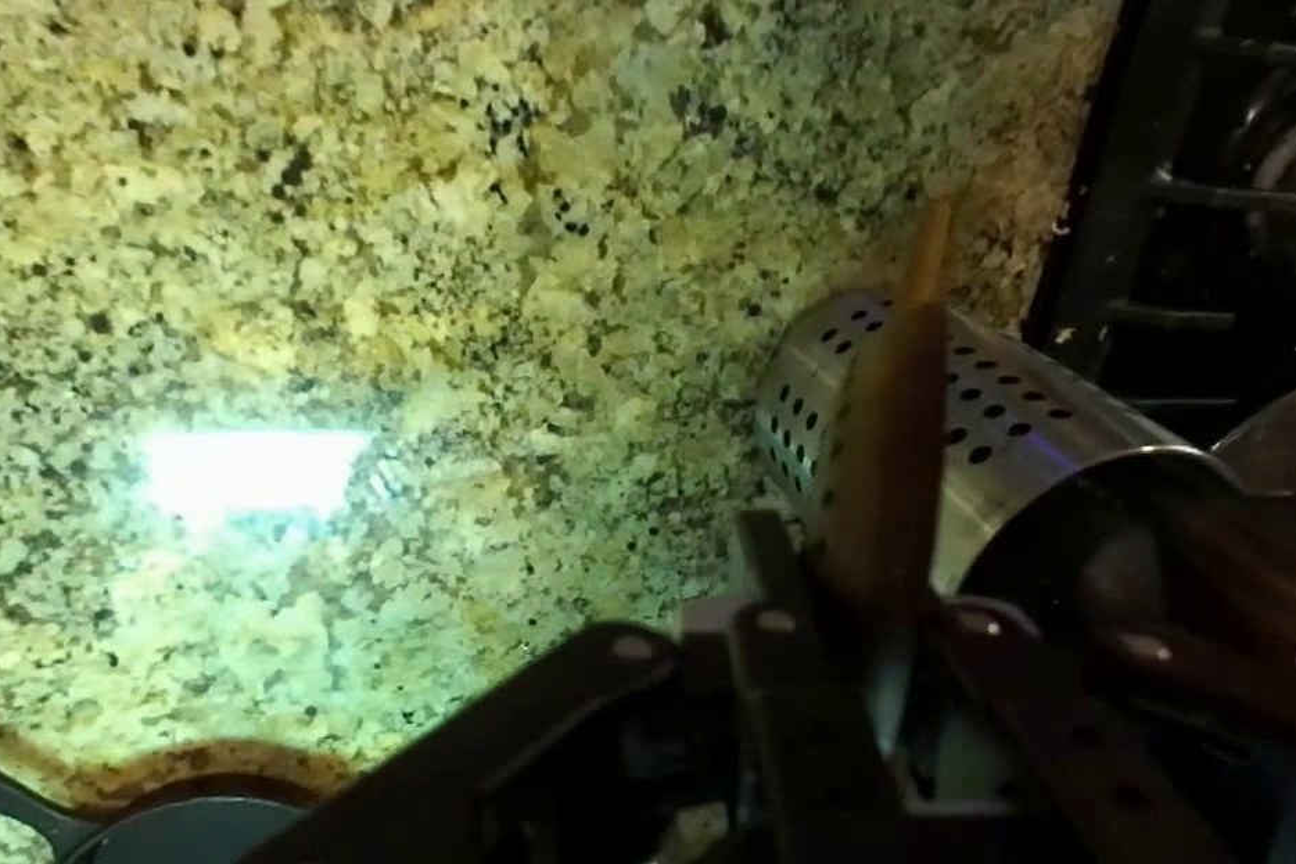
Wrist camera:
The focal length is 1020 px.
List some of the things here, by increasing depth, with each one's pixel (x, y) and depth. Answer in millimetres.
- brown slotted spatula: [878, 529], 135 mm
- perforated metal utensil holder: [1020, 425], 342 mm

